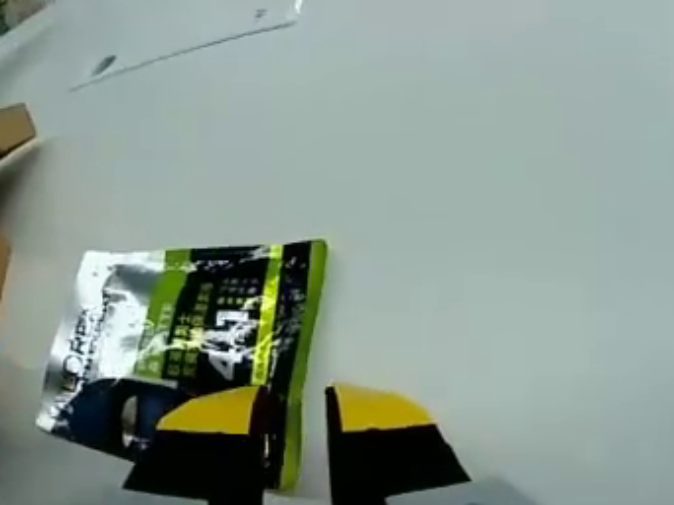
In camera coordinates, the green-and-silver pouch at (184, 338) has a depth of 19.4 centimetres.
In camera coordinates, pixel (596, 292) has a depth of 16.4 centimetres.
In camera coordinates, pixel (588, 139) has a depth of 20.4 centimetres.
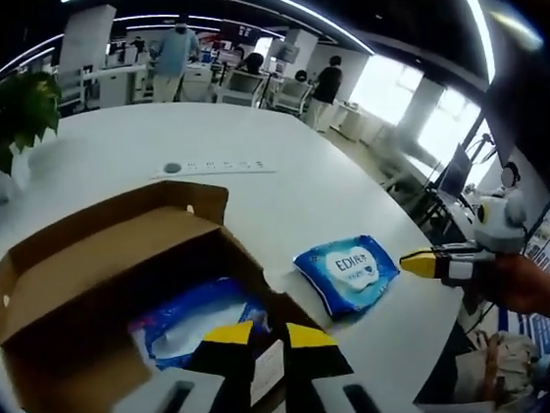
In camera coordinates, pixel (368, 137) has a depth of 388.8 centimetres.
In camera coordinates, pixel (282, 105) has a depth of 276.0 centimetres.
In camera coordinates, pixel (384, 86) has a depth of 340.4 centimetres.
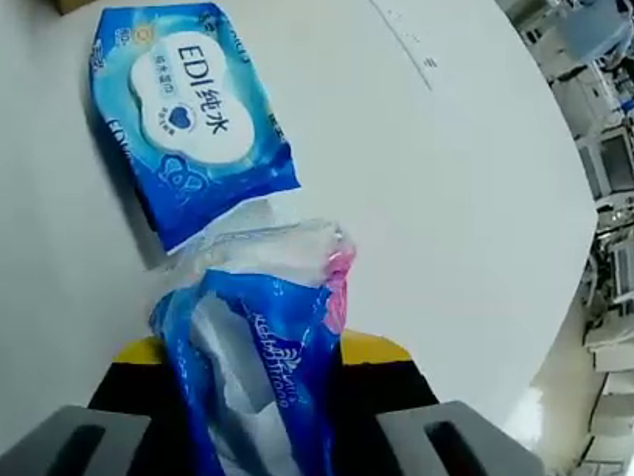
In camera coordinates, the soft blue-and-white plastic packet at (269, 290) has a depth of 8.6 centimetres.
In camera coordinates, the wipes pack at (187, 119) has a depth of 18.6 centimetres.
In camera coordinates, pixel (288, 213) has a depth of 25.0 centimetres.
